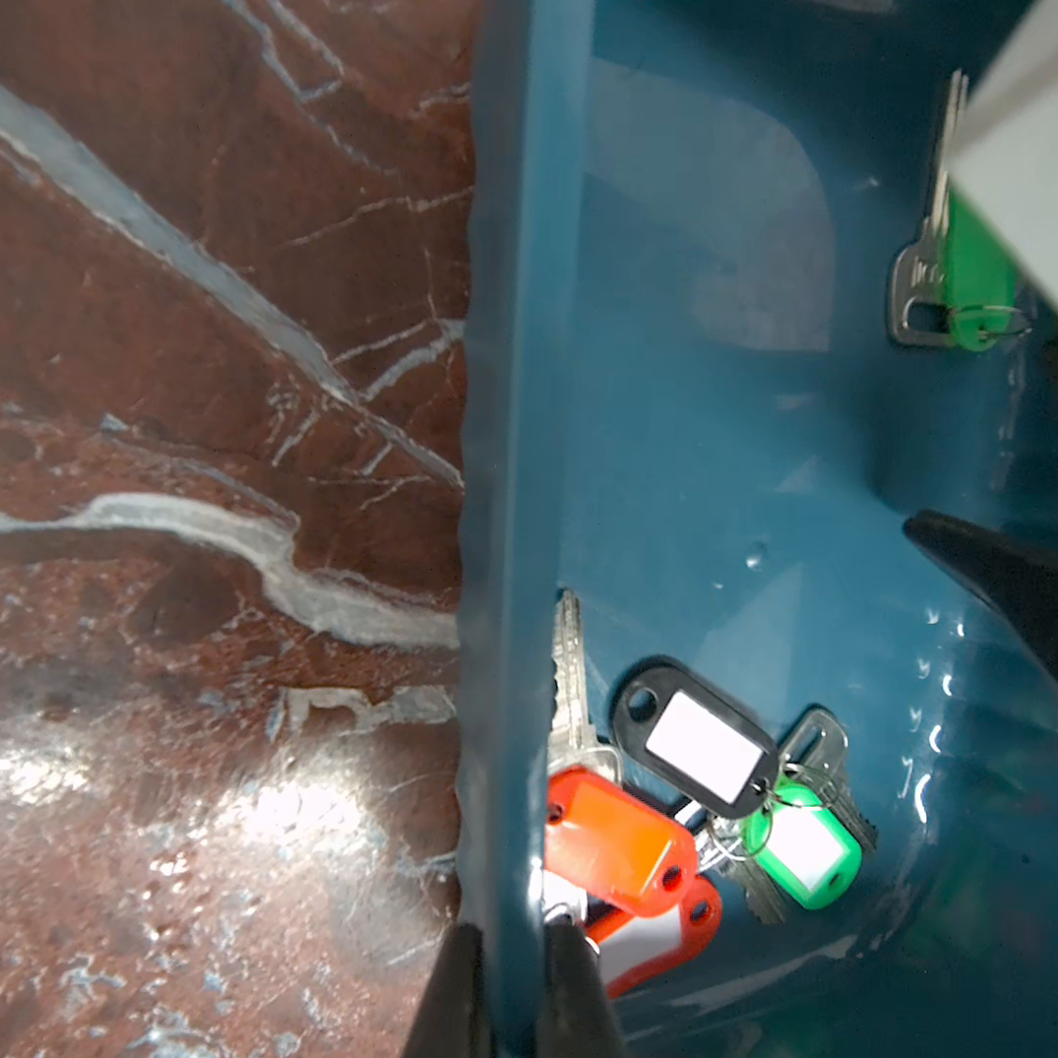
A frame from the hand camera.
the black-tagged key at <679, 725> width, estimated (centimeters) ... 2
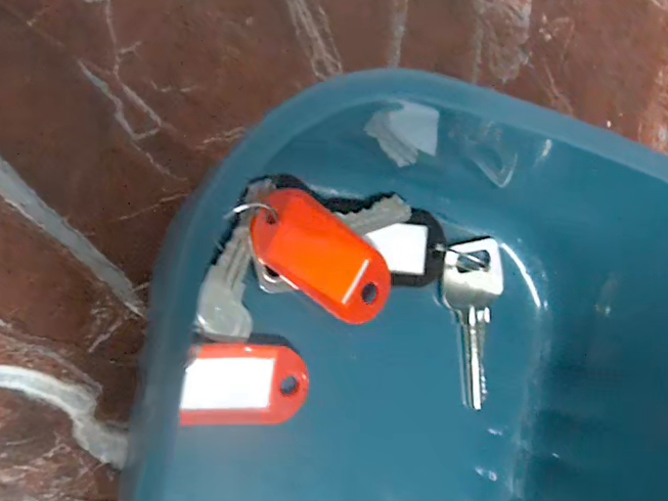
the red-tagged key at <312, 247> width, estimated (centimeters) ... 2
